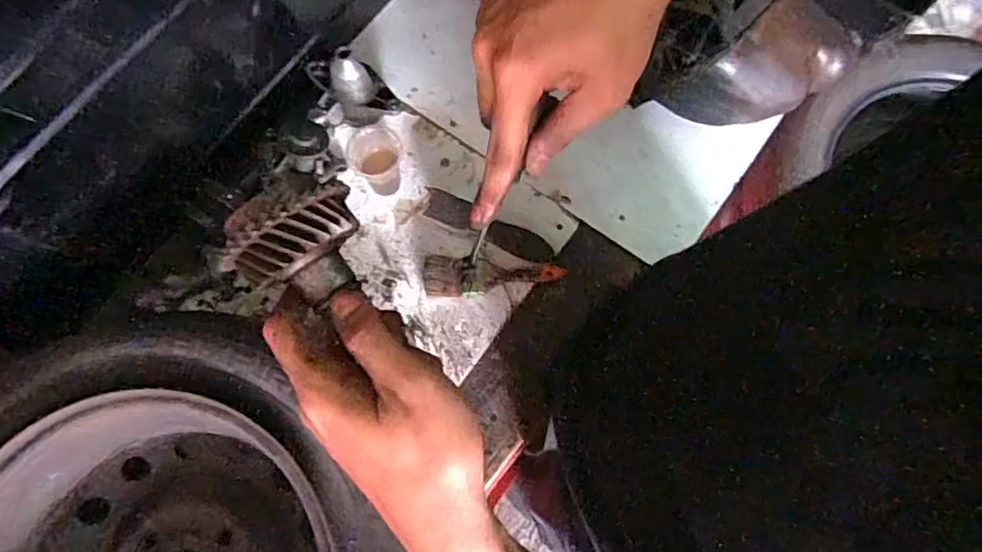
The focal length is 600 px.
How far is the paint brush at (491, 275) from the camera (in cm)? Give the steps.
Opposite edges: (422, 275), (566, 275)
True size across the view ≈ 18.7 cm
Size in the image = 566 - 422 = 144 px
Depth = focal length · true size / size in the image = 600 · 18.7 / 144 = 77.9 cm
